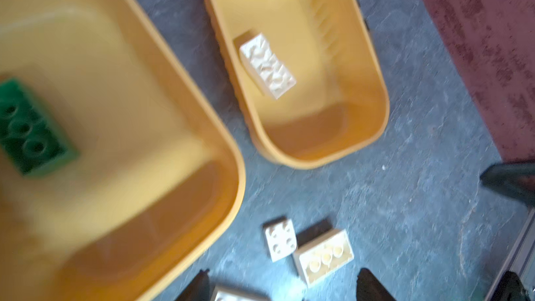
grip width for the small white square brick at (280, 231): 1.2 in.
the small white square brick at (280, 231) depth value: 9.5 in.
